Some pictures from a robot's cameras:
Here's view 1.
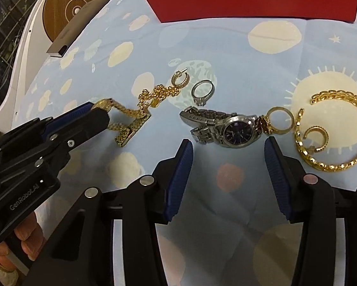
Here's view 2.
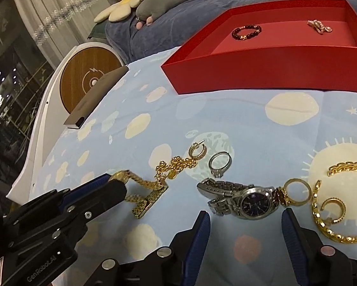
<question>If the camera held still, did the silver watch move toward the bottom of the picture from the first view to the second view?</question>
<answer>Yes</answer>
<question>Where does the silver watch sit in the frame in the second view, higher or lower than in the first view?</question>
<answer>Lower</answer>
